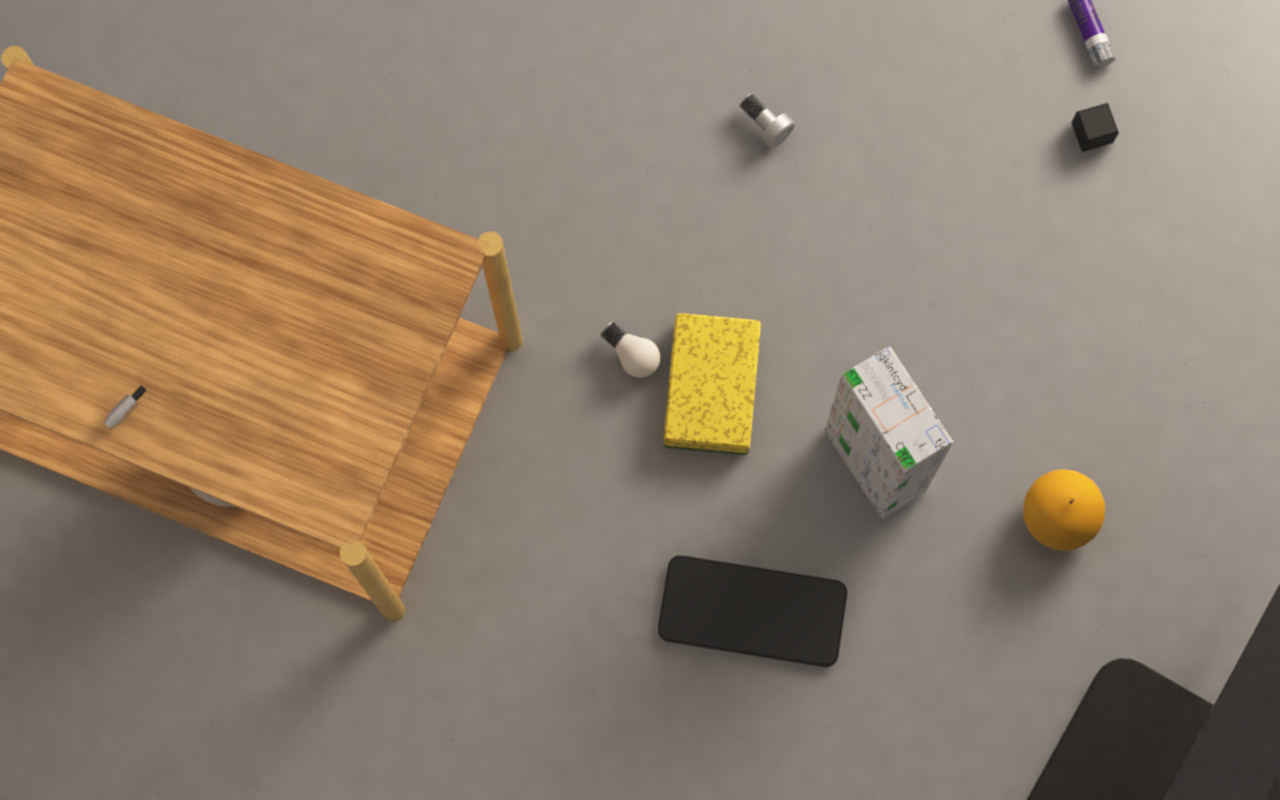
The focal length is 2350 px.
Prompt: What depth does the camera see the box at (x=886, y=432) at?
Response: around 172 centimetres

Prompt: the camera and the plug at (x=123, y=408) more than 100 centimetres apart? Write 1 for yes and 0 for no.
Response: 1

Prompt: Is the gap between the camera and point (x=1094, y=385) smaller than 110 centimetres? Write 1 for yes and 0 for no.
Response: 0

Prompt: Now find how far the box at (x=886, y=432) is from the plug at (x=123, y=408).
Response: around 55 centimetres

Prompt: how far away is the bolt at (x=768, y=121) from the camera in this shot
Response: around 195 centimetres

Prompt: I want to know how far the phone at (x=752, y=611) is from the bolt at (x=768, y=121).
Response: around 41 centimetres

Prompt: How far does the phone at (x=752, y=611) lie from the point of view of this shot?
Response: around 186 centimetres

